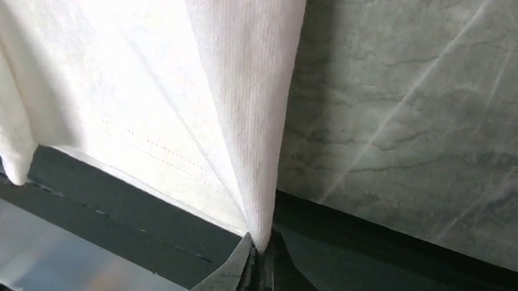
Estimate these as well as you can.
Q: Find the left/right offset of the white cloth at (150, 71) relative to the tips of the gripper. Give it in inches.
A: Left 1.5 inches.
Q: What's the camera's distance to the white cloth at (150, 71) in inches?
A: 5.0 inches.
